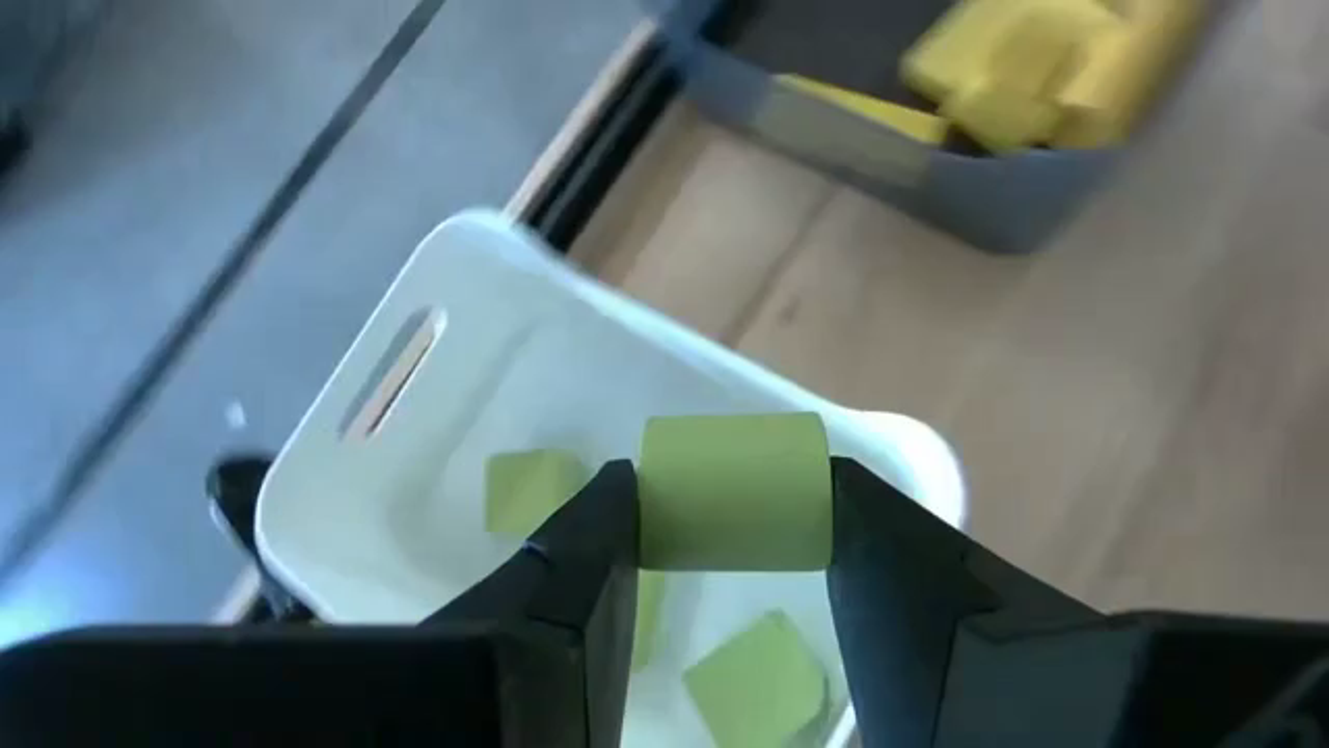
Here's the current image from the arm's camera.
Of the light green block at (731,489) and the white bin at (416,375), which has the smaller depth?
Between the light green block at (731,489) and the white bin at (416,375), the one closer to the camera is the light green block.

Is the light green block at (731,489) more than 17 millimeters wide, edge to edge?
yes

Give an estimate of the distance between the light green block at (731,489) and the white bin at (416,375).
The vector from the light green block at (731,489) to the white bin at (416,375) has a length of 0.200 meters.

